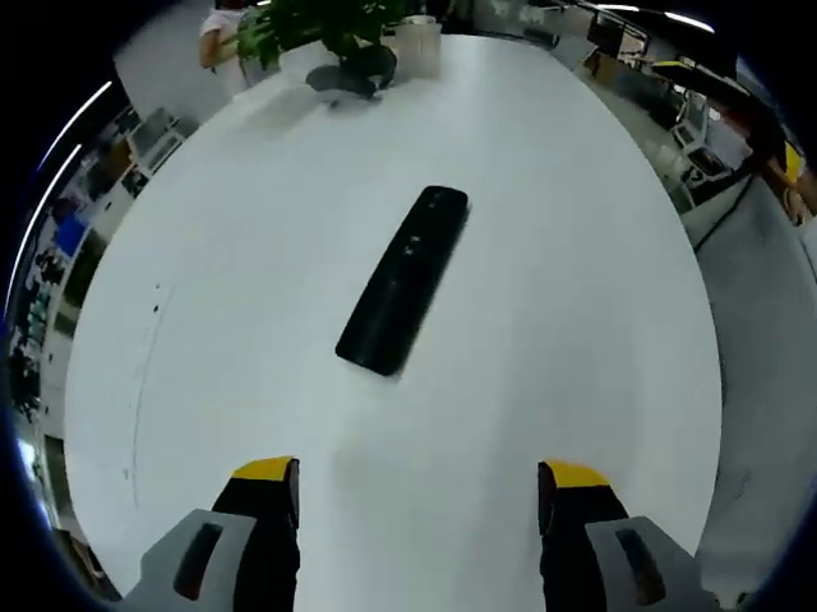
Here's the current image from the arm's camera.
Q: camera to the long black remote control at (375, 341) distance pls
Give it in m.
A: 0.157m
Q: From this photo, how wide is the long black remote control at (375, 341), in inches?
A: 1.6in
